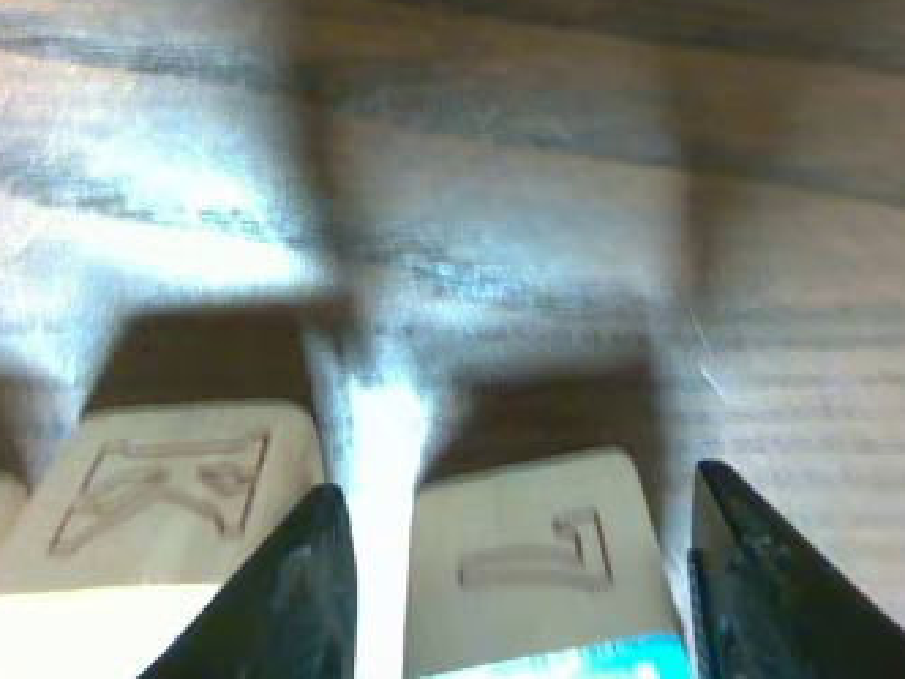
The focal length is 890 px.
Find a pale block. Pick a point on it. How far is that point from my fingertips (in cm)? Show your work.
Where the fingertips would meet: at (496, 552), depth: about 9.5 cm
Pale block: at (535, 541), depth: about 10.2 cm
Ahead = object depth - fingertip depth = 10.2 - 9.5 = 0.7 cm
Right of the fingertips: about 0.5 cm
Down from the fingertips: about 0.1 cm
Distance = sqrt(ahead^2 + right^2 + down^2) = sqrt(0.7^2 + 0.5^2 + 0.1^2) = 0.9 cm
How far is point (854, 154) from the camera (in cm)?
10.1
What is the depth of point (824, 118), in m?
0.099
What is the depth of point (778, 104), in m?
0.099
